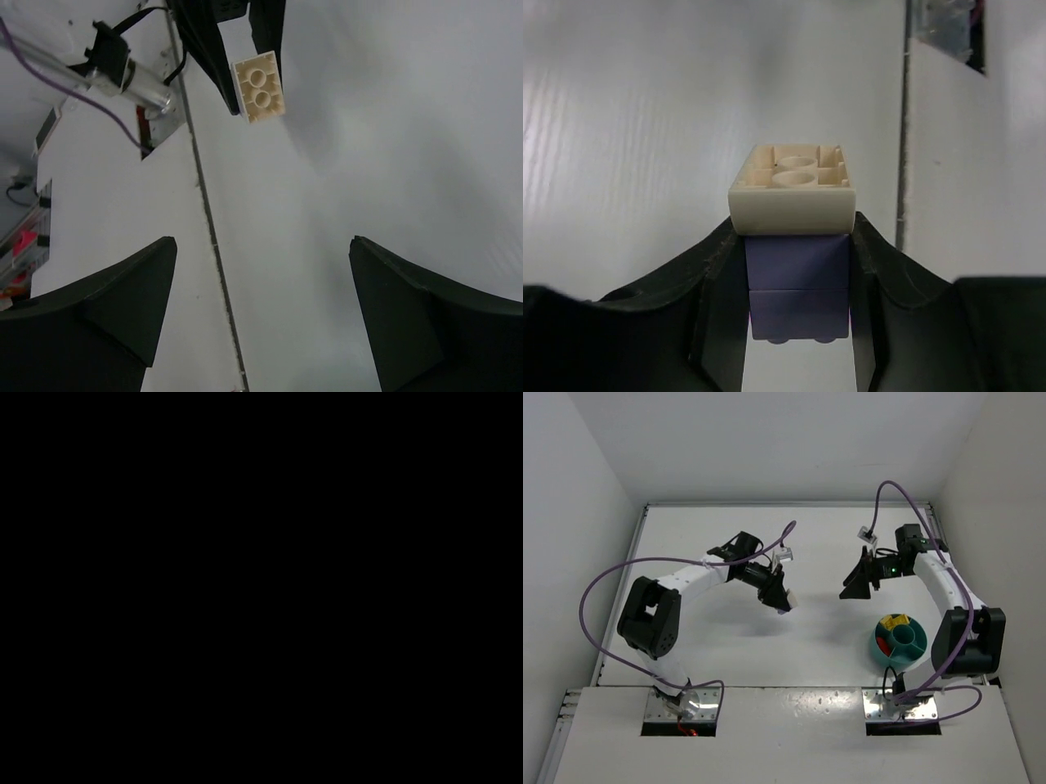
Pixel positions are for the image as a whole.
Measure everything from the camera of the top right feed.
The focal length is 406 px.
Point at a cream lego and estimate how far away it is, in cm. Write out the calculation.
Pixel: (792, 201)
Edges: (729, 190), (853, 188)
Apparent span = √((853 − 729)² + (190 − 188)²) = 124 px
Physical span ≈ 3.1 cm
Distance = focal length × physical span / apparent span = 406 × 3.1 / 124 = 10.2 cm
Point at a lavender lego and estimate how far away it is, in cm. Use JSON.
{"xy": [797, 284], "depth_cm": 12.4}
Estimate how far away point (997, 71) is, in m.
0.490
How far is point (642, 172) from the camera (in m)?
0.244
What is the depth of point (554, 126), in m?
0.221
